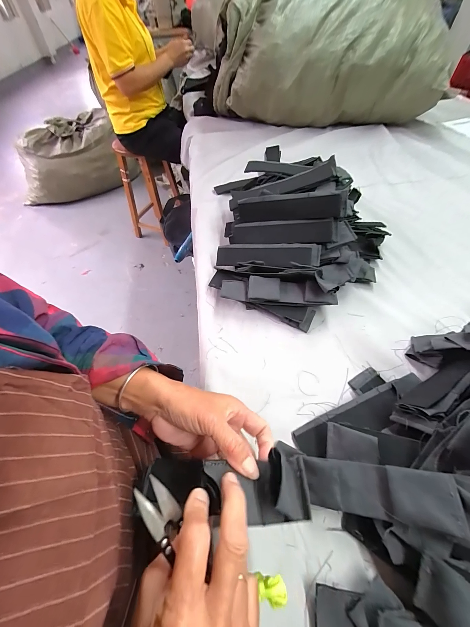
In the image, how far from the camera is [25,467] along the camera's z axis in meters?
0.146

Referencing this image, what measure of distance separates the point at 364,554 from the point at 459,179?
35.81 inches

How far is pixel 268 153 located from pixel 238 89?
1.163ft

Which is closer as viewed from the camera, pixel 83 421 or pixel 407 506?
pixel 83 421

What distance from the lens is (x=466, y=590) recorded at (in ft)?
0.774

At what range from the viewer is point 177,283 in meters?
1.454

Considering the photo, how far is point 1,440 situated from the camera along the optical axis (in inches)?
5.52

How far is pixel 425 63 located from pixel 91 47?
1228mm

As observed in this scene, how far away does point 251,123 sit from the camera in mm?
969

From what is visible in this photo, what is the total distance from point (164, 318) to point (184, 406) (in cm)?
116.3

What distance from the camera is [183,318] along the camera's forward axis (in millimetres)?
1341

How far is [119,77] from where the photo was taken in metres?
0.961

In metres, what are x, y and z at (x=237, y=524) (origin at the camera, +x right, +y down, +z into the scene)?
(0.001, 0.142, 0.184)

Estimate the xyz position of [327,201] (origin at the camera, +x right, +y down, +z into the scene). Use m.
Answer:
(0.164, -0.202, 0.444)

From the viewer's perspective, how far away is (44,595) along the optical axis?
142 mm

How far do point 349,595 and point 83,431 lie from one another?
29.5cm

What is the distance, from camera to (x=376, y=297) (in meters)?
0.480

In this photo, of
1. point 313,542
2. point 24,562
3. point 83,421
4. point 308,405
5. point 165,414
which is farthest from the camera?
point 308,405

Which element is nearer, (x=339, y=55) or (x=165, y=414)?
(x=165, y=414)

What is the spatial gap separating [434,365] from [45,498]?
466 millimetres

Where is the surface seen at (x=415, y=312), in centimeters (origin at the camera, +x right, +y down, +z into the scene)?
(31.7, -0.6, 46.1)

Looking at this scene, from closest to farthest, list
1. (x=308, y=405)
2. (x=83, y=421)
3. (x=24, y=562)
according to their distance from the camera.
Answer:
(x=24, y=562), (x=83, y=421), (x=308, y=405)
